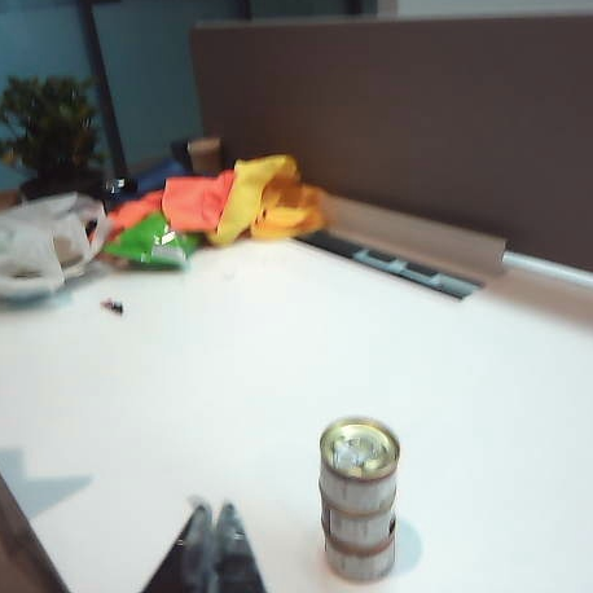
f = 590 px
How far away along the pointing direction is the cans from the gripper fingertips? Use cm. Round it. ~19 centimetres
